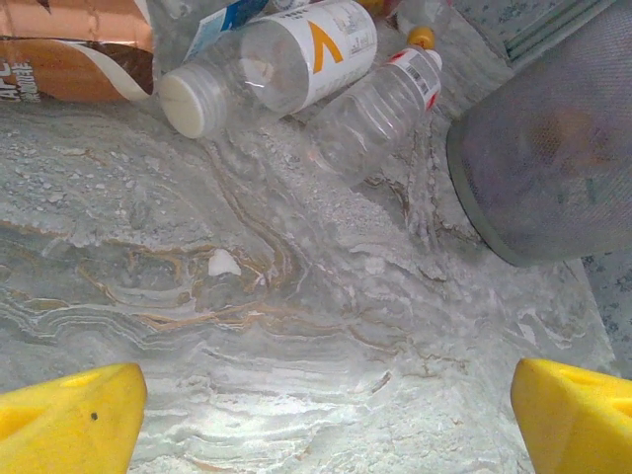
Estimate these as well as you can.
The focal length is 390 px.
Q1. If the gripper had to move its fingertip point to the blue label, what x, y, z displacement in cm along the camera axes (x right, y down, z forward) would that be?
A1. (-6.0, -18.9, 17.3)

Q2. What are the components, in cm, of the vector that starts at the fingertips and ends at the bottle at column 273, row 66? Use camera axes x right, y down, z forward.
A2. (-3.3, -14.7, 16.0)

